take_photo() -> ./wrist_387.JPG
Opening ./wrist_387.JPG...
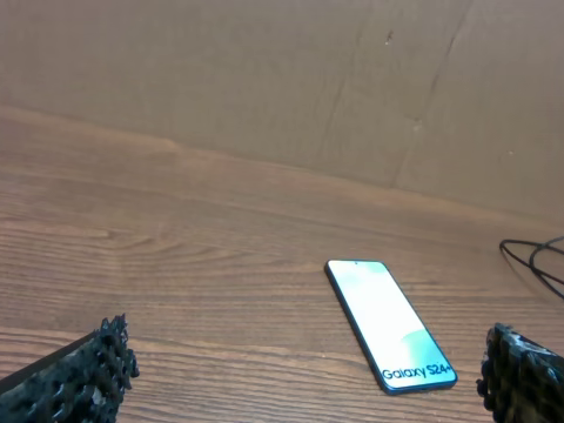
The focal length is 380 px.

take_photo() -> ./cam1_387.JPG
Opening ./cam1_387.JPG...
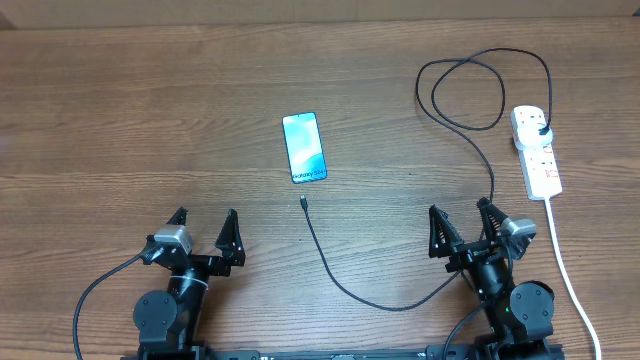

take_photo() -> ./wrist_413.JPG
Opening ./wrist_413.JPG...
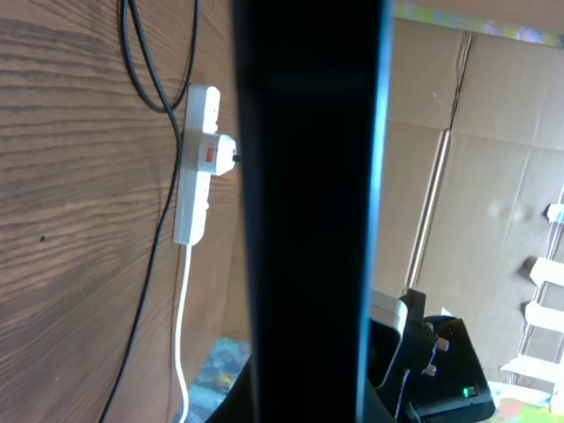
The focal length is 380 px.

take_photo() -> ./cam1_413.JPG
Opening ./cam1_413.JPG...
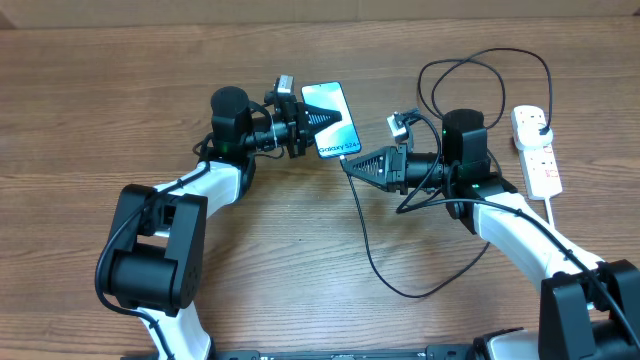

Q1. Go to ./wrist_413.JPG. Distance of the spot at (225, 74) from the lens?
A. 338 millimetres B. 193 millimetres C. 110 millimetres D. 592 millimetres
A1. D

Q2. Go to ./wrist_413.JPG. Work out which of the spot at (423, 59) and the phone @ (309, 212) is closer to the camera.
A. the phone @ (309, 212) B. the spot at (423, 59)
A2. A

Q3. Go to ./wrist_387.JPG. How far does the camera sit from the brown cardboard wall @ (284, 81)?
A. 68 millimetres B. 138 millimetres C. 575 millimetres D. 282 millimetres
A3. C

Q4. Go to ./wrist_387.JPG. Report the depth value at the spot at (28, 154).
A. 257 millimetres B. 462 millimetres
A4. B

